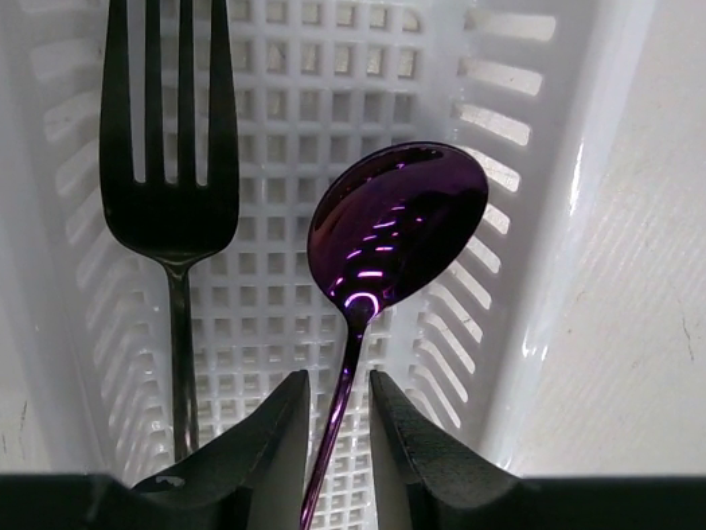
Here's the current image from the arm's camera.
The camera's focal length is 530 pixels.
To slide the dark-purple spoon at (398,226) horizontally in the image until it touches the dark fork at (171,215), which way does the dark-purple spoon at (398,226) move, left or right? Left.
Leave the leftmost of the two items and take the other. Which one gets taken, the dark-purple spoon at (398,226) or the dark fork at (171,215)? The dark-purple spoon.
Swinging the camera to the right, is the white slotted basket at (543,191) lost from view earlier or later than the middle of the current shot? Later.
